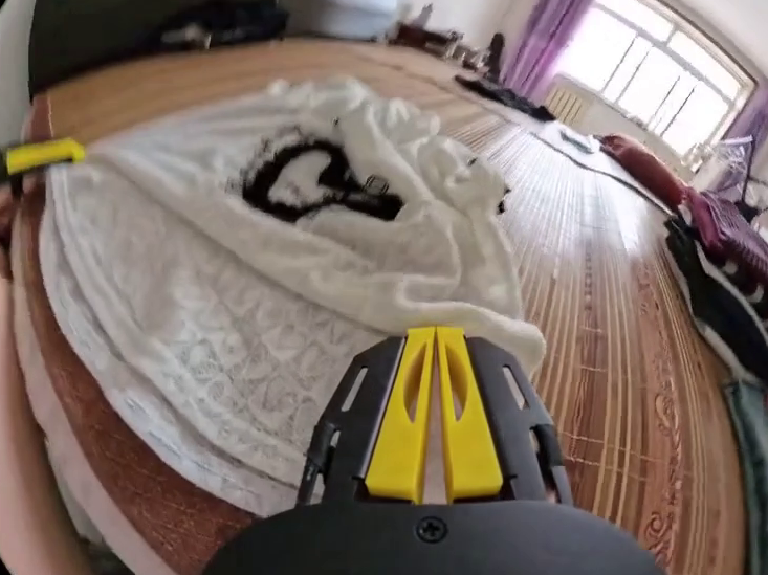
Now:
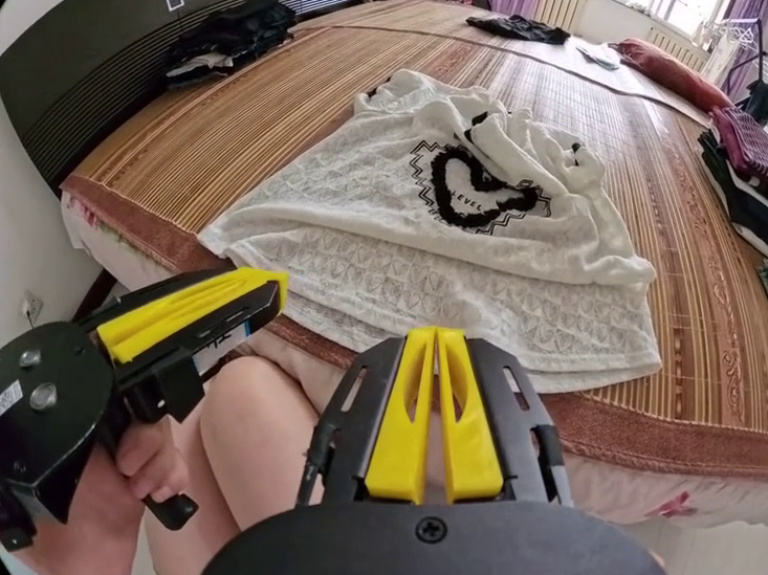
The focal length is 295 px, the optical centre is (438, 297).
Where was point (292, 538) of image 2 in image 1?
on the gripper
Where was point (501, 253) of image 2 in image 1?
[272, 249]
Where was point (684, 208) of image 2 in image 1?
[630, 286]
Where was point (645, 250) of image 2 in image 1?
[553, 324]
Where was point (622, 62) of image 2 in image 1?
[601, 150]
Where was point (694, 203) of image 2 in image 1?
[645, 284]
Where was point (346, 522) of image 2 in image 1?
on the gripper
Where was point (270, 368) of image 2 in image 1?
out of view
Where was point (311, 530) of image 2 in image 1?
on the gripper
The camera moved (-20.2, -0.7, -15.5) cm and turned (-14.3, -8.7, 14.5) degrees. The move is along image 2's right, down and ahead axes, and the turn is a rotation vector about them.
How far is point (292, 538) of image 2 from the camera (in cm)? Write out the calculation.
In image 1: it moves with the camera, so can't triangulate
Depth ~ 4.0 cm
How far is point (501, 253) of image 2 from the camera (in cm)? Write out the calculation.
In image 1: (272, 249)
Lens distortion: too large to triangulate
Depth ~ 38.2 cm
